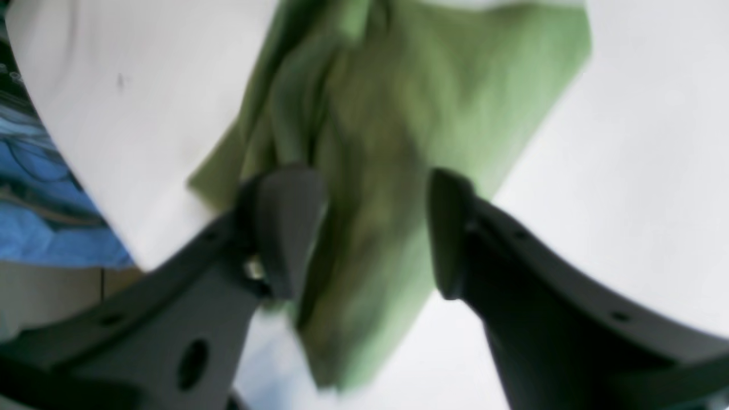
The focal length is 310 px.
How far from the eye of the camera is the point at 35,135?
0.624m

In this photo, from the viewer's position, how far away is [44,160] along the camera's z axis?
2.167 feet

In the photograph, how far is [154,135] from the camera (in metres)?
0.279
